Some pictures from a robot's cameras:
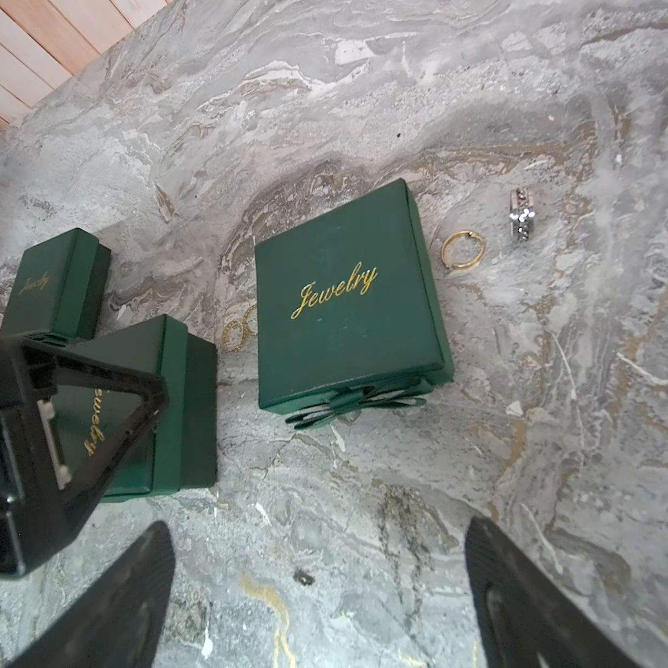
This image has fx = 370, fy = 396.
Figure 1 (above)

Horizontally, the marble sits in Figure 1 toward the right.
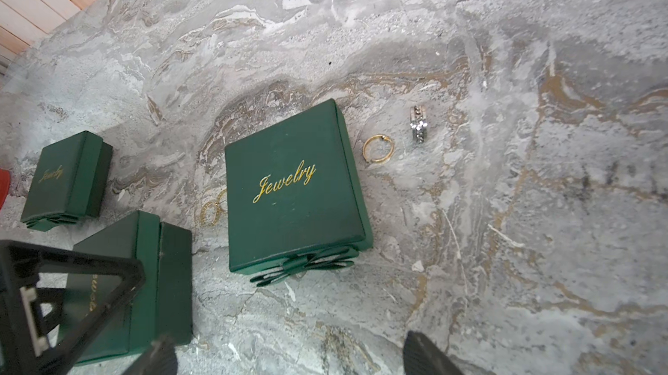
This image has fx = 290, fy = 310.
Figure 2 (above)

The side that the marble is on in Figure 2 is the right.
